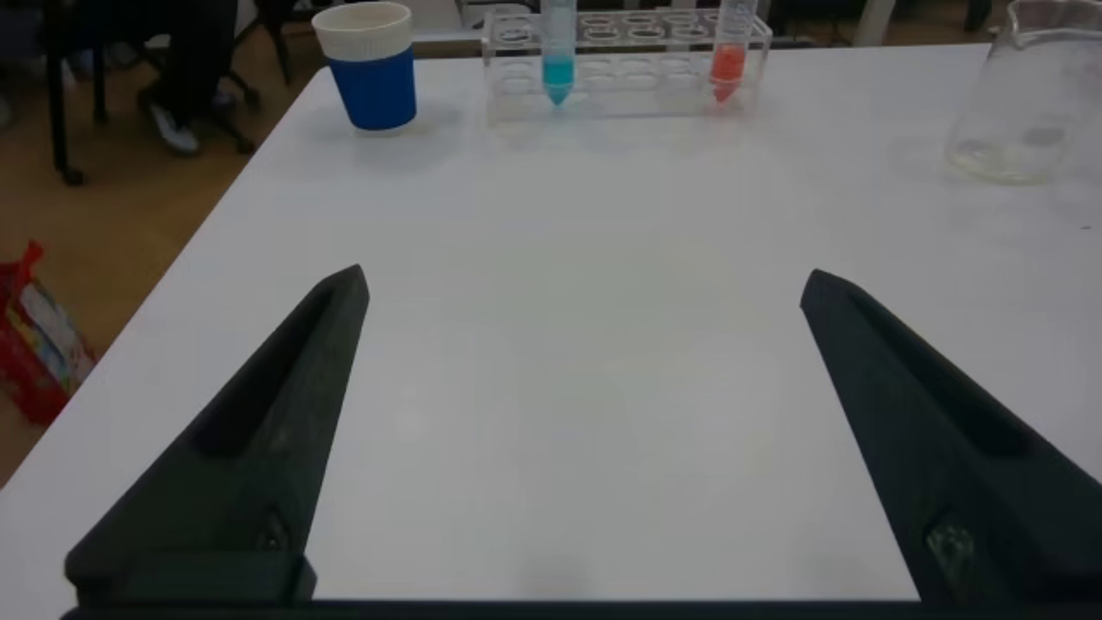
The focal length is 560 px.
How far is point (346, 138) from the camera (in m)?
0.483
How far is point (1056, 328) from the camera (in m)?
0.303
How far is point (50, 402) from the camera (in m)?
1.075
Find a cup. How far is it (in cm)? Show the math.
Pixel: (365, 31)
Edges: (330, 69), (413, 65)
Span in pixels = sqrt((413 - 330)**2 + (69 - 65)**2) = 83 px
Real span ~ 6.5 cm
Depth = focal length * real span / span in pixels = 560 * 6.5 / 83 = 43.9 cm
